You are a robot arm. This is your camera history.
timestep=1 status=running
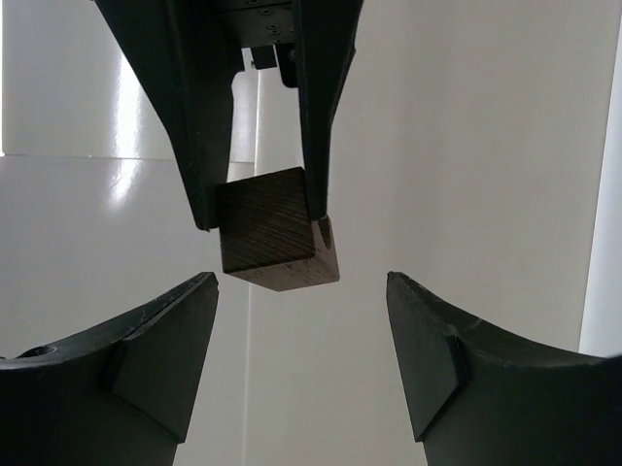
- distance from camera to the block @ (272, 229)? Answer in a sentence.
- It's roughly 0.121 m from the lens.
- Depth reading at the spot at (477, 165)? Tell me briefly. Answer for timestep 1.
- Maybe 0.592 m.
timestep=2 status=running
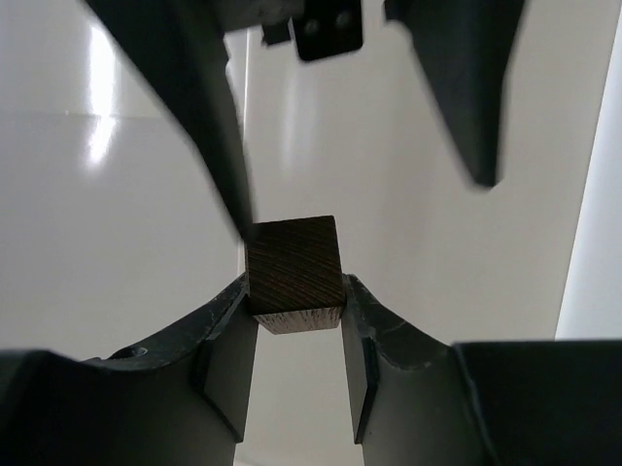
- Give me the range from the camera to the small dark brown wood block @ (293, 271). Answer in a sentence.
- It's roughly 0.116 m from the lens.
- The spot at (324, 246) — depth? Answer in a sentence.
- The spot at (324, 246) sits about 0.119 m away.
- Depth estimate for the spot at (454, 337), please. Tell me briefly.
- 0.636 m or so.
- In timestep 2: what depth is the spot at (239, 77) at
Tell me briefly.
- Approximately 0.644 m.
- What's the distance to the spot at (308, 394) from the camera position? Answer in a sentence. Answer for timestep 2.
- I'd estimate 0.709 m.
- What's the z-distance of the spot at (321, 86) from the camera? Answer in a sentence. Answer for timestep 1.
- Its depth is about 0.111 m.
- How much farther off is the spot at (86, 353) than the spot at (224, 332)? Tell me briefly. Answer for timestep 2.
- 0.735 m more distance.
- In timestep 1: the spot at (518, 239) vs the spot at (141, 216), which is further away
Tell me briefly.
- The spot at (141, 216), by depth.
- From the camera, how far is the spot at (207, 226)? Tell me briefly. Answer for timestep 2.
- Roughly 0.719 m from the viewpoint.
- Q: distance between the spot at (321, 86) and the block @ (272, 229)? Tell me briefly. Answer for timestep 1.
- 0.045 m or so.
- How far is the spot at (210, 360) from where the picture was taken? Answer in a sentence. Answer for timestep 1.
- It's 0.727 m away.
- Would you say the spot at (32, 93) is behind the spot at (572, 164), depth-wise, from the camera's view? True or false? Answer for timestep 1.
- True
